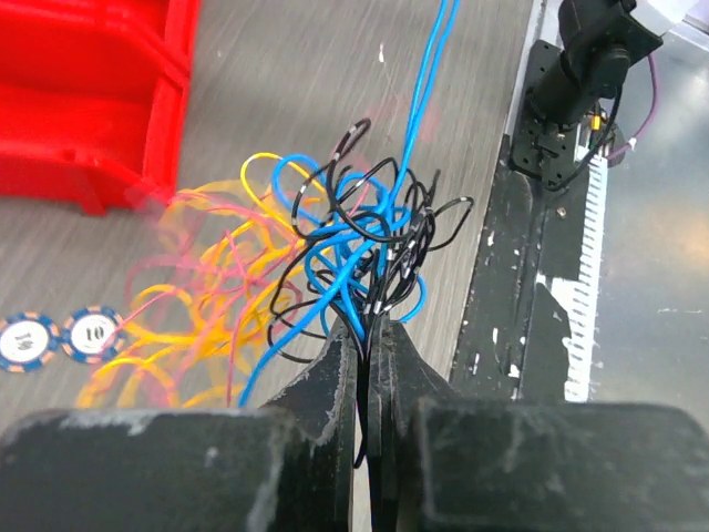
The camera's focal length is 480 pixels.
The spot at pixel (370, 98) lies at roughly 48.0 centimeters from the camera.
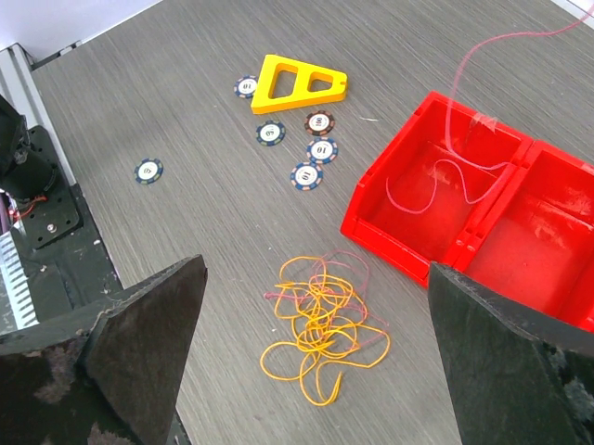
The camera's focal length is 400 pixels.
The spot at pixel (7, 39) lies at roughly 71.1 centimeters from the camera.
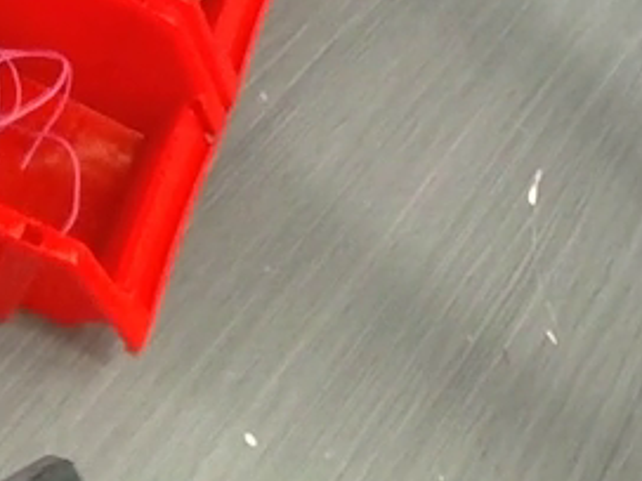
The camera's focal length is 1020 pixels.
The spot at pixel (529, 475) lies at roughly 49.8 centimeters from the camera.
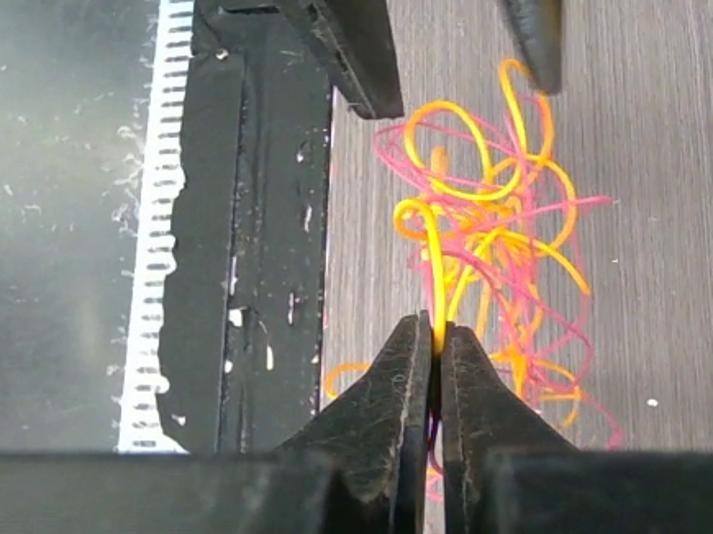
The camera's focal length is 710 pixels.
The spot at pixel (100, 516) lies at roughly 3.5 centimeters from the camera.
